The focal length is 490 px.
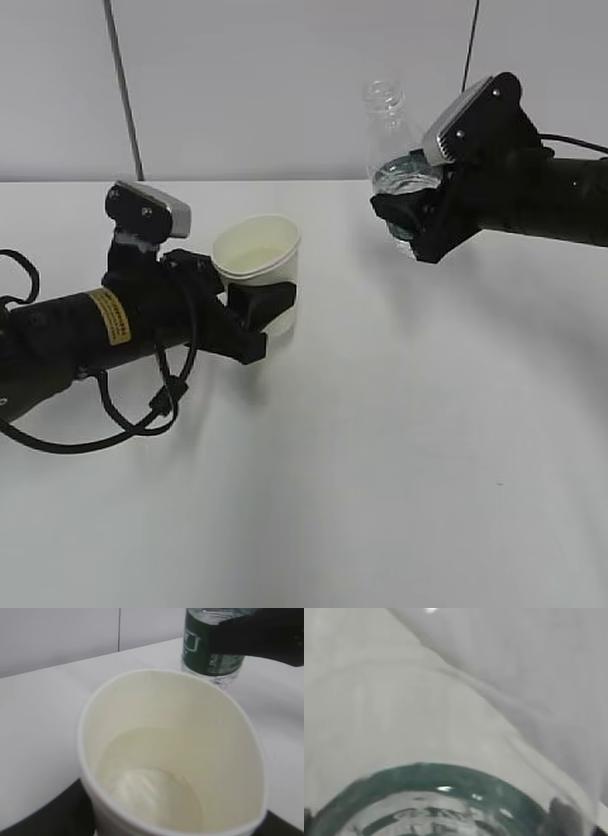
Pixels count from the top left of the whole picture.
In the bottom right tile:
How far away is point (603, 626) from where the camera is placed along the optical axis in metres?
0.327

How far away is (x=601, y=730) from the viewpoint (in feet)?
1.158

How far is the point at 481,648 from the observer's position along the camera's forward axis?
369mm

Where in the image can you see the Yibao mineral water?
(426, 807)

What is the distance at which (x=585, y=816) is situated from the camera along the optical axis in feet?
1.088

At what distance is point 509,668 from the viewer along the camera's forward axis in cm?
36.1
